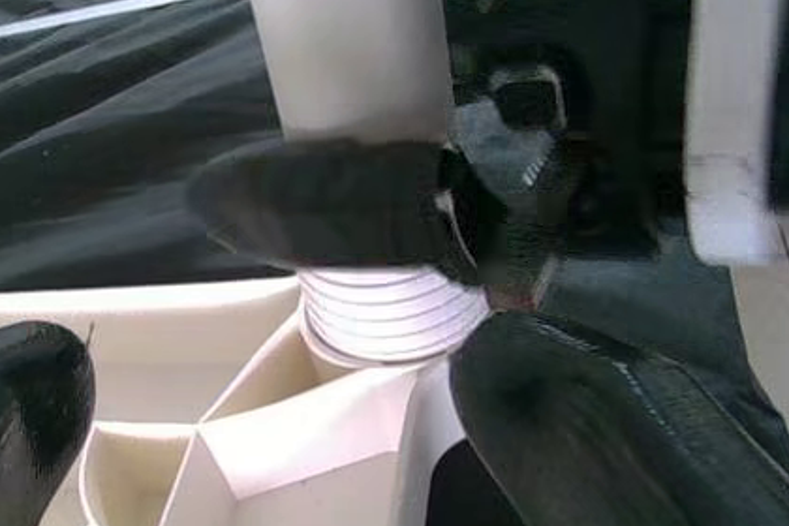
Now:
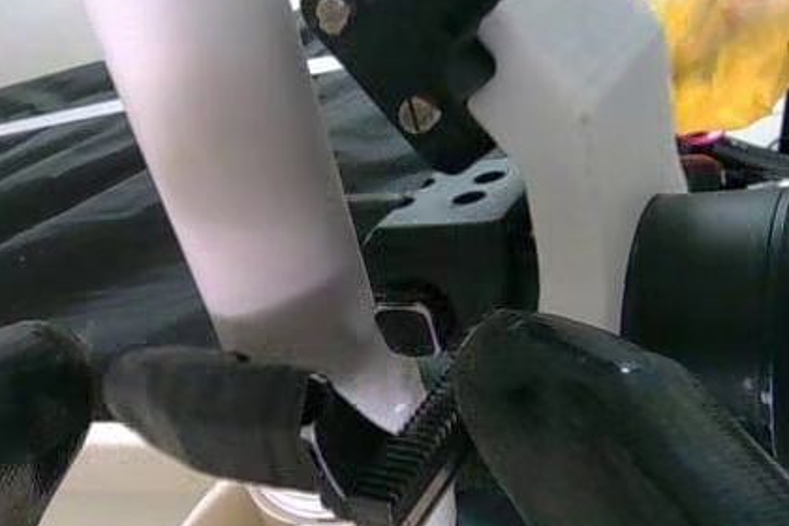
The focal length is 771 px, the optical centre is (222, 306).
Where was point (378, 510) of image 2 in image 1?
moved
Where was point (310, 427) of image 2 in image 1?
moved
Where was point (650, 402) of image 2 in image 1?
on the gripper
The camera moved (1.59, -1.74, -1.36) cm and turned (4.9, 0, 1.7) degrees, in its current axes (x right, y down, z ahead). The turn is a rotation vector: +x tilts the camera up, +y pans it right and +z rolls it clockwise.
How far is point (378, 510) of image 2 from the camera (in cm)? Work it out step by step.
Match in image 1: it moved, so can't triangulate
Estimated depth ≈ 11.9 cm
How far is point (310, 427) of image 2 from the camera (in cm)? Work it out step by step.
Match in image 1: it moved, so can't triangulate
Estimated depth ≈ 11.8 cm
